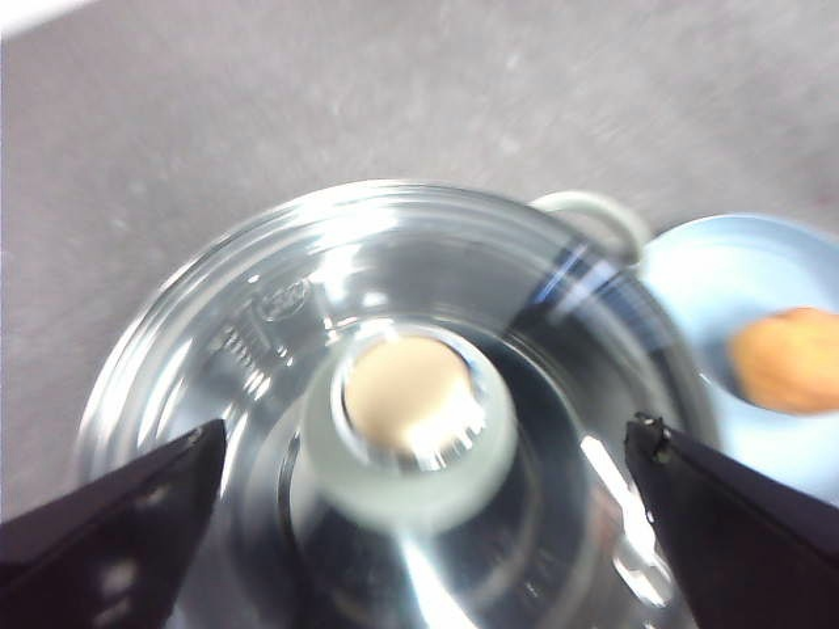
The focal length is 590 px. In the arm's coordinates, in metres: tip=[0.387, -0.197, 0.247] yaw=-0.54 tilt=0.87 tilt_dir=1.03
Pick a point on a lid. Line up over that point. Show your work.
Lid: at (262, 329)
Going straight down, the gripper lands at: (429, 501)
Offset right in the picture ≈ -0.078 m
Offset up in the picture ≈ 0.090 m
Picture right, in the arm's axes = (cos(yaw), sin(yaw)) = (cos(-0.54), sin(-0.54)) = (0.858, -0.514)
Picture up, in the arm's axes = (-sin(yaw), cos(yaw)) = (0.514, 0.858)
Move = offset right × picture right + offset up × picture up = -0.078 × (0.858, -0.514) + 0.090 × (0.514, 0.858) = (-0.021, 0.117) m
New position = tip + move = (0.387, -0.197) + (-0.021, 0.117) = (0.366, -0.080) m
Distance to move = √((-0.021)² + 0.117²) = 0.119 m
Lined up before the move (within 0.02 m)? 0.119 ≥ 0.02, so no
